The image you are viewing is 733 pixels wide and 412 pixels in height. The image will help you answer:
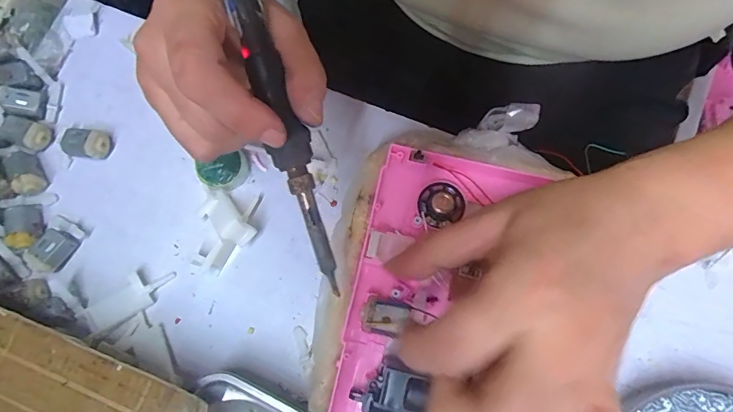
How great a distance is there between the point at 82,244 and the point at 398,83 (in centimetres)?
33.6

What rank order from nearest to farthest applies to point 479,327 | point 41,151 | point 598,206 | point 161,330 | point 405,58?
point 479,327, point 598,206, point 161,330, point 41,151, point 405,58

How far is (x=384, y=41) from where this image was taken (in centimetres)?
47.2

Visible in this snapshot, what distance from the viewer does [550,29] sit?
246 mm

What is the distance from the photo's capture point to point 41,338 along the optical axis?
0.770 feet

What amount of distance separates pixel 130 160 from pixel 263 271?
0.128 m

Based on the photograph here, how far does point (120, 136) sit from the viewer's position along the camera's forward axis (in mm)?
315

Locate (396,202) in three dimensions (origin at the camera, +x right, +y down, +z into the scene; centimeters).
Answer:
(1.9, -0.2, 26.6)

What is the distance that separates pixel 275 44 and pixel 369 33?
0.962 feet

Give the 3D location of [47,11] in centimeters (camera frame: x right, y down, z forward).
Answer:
(-25.0, -15.2, 33.8)

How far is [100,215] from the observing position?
301 mm

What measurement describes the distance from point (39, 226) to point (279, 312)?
173 mm

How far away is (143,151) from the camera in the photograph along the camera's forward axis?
313mm

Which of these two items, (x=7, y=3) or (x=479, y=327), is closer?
(x=479, y=327)

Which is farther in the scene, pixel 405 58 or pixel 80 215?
pixel 405 58

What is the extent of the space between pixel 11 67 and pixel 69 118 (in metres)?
0.049

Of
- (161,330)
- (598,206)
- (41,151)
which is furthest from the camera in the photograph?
(41,151)

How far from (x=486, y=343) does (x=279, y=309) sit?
0.536 ft

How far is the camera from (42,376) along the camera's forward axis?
0.757 feet

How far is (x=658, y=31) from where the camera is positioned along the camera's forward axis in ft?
0.744

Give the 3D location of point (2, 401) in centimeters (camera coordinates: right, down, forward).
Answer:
(-19.4, 10.4, 23.0)

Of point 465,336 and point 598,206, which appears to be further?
point 598,206

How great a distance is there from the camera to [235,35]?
0.662 ft
